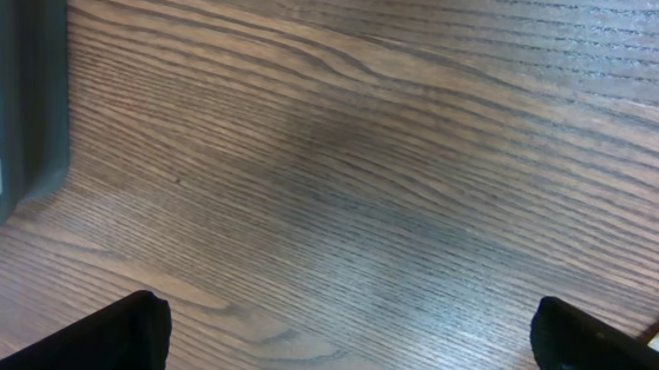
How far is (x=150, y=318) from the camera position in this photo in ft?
0.308

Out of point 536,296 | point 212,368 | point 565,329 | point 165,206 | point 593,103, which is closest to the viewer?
point 565,329

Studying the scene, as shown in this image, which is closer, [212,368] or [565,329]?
[565,329]

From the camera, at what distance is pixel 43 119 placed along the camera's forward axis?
8.59 inches

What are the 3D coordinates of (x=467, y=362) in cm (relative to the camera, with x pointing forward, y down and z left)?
(19.3, 9.1, -7.1)

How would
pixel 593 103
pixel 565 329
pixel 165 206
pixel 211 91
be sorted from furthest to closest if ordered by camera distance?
1. pixel 165 206
2. pixel 211 91
3. pixel 593 103
4. pixel 565 329

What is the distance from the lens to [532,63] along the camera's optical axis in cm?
14.6

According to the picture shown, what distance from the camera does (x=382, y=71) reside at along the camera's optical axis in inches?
6.52

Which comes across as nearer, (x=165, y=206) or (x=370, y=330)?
(x=370, y=330)

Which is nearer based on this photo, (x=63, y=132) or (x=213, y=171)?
(x=213, y=171)

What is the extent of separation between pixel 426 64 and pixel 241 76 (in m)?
0.089

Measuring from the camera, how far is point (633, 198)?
0.482ft

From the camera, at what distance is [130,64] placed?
0.208 meters

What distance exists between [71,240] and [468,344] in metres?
0.258

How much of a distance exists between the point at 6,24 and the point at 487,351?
0.906 feet

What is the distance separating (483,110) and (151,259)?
0.694 ft

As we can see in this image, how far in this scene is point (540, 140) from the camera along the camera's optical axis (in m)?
0.153

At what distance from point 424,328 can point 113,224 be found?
0.198 metres

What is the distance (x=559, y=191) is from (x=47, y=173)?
0.276 m

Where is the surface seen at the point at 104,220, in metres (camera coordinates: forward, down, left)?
(0.248, 0.023, 0.143)

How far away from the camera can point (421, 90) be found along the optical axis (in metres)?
0.163

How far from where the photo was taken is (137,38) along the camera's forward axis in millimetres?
202

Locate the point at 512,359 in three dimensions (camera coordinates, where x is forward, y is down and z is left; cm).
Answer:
(18.4, 8.6, -9.0)
